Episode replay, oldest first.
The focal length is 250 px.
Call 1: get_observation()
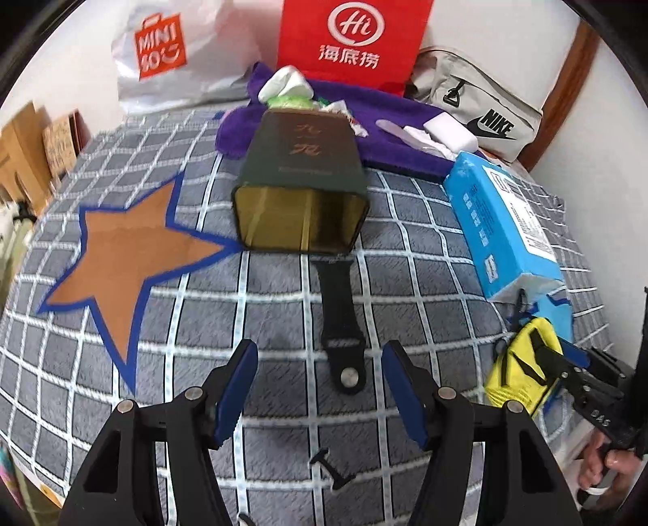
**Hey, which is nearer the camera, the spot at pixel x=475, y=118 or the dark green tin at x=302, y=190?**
dark green tin at x=302, y=190

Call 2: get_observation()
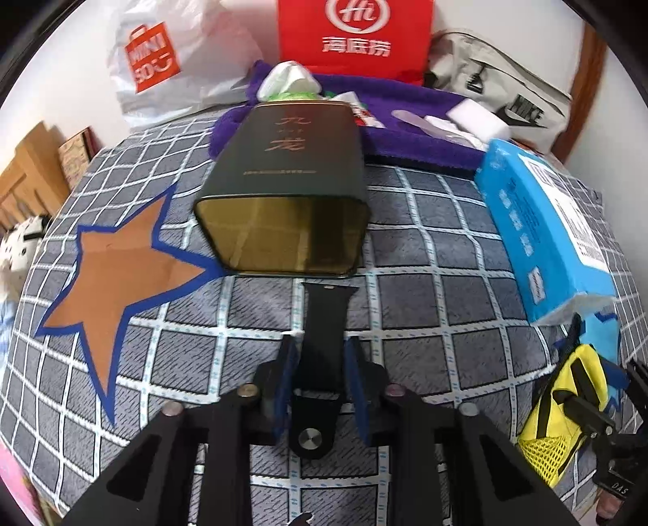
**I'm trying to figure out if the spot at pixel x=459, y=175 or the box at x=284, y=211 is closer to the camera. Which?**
box at x=284, y=211

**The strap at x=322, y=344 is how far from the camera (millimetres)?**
123

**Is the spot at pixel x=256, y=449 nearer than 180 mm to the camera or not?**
Yep.

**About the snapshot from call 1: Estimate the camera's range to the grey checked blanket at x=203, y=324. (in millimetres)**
140

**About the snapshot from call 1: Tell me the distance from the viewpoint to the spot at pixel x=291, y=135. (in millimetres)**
152

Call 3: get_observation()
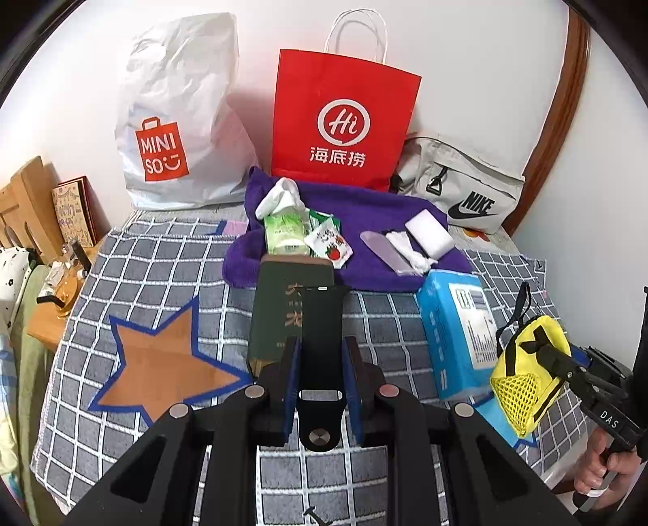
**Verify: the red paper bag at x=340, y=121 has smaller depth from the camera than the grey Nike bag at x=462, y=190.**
Yep.

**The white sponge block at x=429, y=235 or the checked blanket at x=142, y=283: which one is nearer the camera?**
checked blanket

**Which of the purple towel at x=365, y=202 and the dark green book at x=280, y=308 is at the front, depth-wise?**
dark green book

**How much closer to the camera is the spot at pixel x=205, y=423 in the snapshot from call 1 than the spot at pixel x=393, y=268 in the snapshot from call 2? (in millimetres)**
85

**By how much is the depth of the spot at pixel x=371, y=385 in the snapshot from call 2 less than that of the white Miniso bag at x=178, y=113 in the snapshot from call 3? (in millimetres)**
145

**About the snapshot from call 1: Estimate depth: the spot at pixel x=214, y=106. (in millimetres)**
282

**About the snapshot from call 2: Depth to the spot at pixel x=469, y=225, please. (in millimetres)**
171

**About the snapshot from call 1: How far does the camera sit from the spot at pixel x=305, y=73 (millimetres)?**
301

